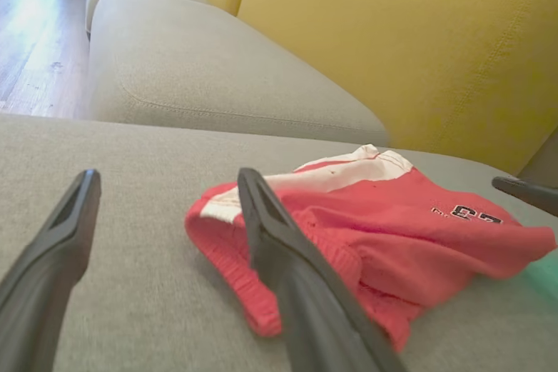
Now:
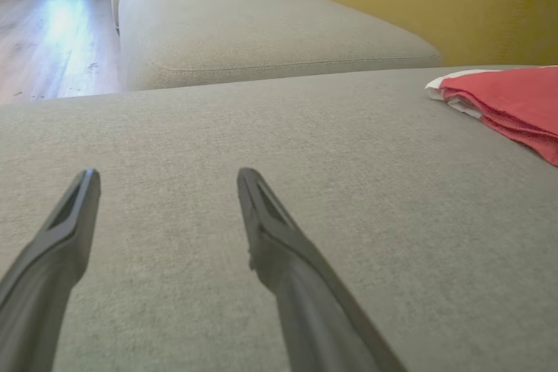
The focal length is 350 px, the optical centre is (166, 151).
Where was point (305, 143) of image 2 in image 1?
hidden
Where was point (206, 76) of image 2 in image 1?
[175, 113]
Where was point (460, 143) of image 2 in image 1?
hidden
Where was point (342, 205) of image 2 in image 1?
hidden
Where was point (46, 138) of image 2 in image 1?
[8, 173]
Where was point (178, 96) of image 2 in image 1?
[150, 142]
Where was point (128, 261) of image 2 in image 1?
[86, 346]
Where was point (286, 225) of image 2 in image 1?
on the gripper
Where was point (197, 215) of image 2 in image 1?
[162, 296]
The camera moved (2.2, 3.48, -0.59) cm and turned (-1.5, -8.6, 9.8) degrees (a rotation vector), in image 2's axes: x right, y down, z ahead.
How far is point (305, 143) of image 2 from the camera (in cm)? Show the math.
Same point in image 1: hidden, so can't triangulate
Depth by eye ≈ 25.2 cm
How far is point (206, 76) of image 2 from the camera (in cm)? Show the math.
Same point in image 1: (175, 113)
Lens distortion: small
Without the rotation = (175, 113) rotated by (1.5, 8.6, -9.8) degrees = (220, 98)
Disparity in y = 98 - 76 = 22 px
Pixels from centre = 98 - 151 = -53 px
Depth = (focal length × move down - pixels from centre × move ahead) / disparity = (350 × 3.48 - (-53) × (-0.59)) / 22 = (1218 - 31.27) / 22 = 1186.73 / 22 = 53.9 cm
